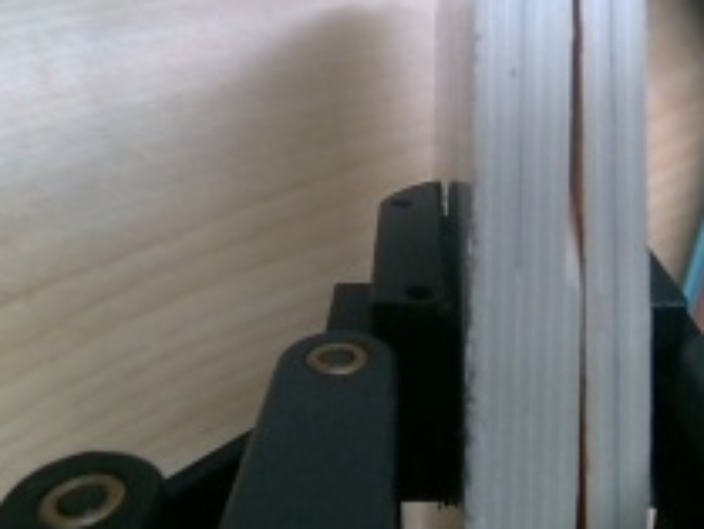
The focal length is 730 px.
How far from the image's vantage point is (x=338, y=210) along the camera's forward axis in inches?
8.03

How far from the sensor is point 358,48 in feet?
0.671

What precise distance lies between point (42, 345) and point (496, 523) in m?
0.147

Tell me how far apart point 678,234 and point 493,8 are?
191 mm

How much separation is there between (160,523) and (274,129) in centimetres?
14.8

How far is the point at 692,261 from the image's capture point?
0.218m

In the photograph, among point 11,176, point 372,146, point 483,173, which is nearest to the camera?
point 483,173

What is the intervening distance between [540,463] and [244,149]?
0.476 ft

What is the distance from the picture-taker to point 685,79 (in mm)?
233

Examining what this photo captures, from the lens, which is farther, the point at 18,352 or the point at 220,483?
the point at 18,352

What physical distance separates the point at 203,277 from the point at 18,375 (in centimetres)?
4.9

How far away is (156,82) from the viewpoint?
191 millimetres

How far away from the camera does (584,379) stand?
7.0 centimetres

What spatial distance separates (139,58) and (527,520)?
6.30 inches

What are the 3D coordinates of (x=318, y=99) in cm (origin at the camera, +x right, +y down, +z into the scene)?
(-0.9, -4.6, 20.2)

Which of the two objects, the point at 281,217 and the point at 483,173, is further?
the point at 281,217

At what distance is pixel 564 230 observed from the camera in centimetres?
6.9

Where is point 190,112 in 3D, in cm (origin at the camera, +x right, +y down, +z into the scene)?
(-4.1, -4.0, 19.3)

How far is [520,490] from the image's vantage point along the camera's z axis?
0.069m

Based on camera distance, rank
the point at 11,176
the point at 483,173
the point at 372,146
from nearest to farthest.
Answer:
the point at 483,173, the point at 11,176, the point at 372,146

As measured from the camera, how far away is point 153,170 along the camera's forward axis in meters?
0.192

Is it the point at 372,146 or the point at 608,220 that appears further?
the point at 372,146

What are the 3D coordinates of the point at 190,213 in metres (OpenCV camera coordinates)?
(-0.041, -0.013, 0.194)
